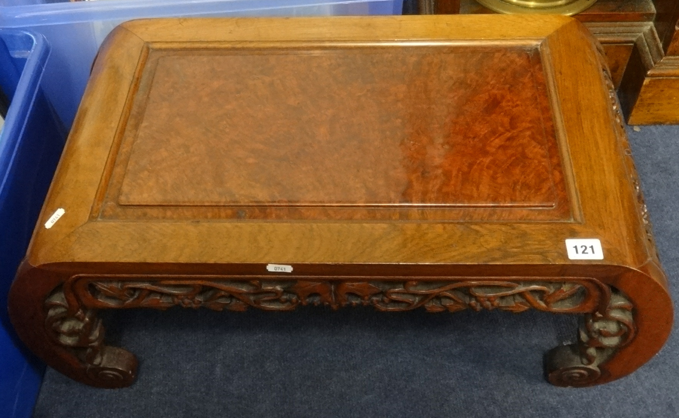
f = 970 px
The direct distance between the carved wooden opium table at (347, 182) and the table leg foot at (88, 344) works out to 38.7 cm.
